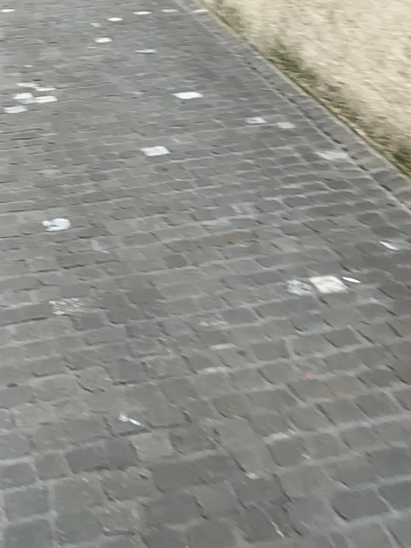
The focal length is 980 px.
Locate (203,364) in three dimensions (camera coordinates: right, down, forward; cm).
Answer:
(-1, 25, 277)

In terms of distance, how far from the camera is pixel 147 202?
382 centimetres

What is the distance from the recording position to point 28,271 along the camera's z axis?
329 centimetres

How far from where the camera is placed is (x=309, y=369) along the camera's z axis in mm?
2749

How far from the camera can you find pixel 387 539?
2.15 m

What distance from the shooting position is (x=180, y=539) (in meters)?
2.15

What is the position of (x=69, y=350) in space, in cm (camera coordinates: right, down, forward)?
(-39, 22, 283)

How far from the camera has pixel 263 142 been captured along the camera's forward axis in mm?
4423

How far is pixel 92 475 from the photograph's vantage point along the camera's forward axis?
2331 millimetres

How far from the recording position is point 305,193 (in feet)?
12.8

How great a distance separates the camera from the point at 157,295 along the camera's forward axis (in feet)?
10.3
